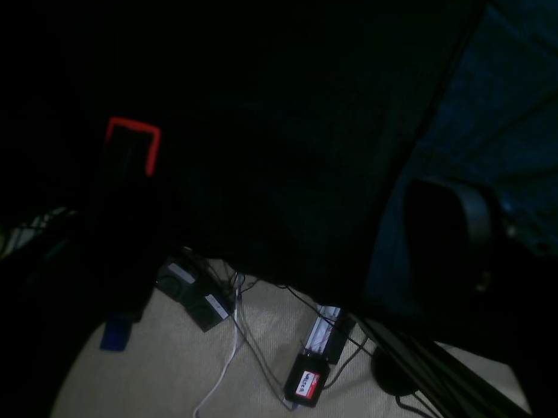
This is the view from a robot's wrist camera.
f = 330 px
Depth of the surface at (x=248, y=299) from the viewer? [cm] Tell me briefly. The depth of the surface at (x=248, y=299) is 97.5 centimetres.
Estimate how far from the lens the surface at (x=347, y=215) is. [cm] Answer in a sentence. In camera coordinates, the surface at (x=347, y=215) has a depth of 22.2 centimetres.
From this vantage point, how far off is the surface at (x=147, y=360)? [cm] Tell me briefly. The surface at (x=147, y=360) is at a depth of 94.4 centimetres.
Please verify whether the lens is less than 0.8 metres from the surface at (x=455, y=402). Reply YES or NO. YES.
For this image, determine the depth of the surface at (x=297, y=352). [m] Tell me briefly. The surface at (x=297, y=352) sits 0.999 metres from the camera.
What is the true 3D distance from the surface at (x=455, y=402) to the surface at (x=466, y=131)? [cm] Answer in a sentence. The actual distance between the surface at (x=455, y=402) and the surface at (x=466, y=131) is close to 37.1 centimetres.
